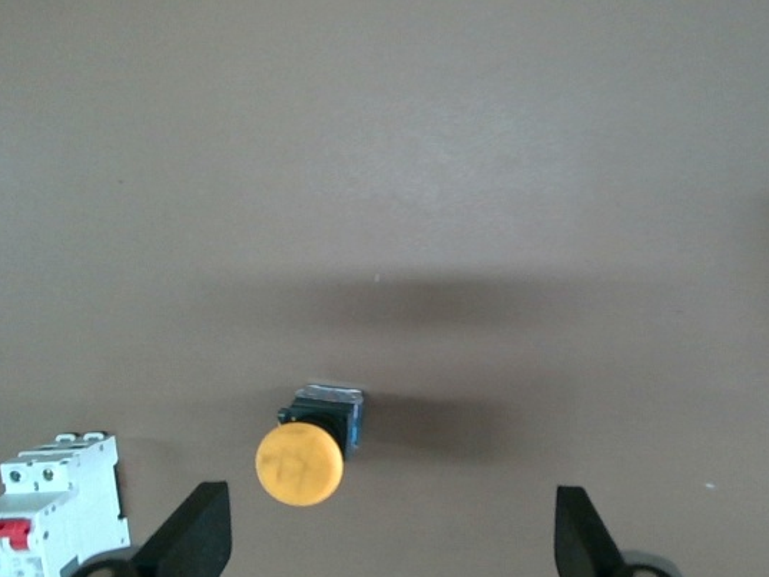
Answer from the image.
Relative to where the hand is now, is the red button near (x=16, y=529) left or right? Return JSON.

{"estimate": "left"}

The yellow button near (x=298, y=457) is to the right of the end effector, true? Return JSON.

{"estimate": false}

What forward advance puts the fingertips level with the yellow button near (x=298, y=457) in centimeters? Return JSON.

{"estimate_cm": 8.3}

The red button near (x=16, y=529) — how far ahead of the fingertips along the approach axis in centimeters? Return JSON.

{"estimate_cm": 9.8}

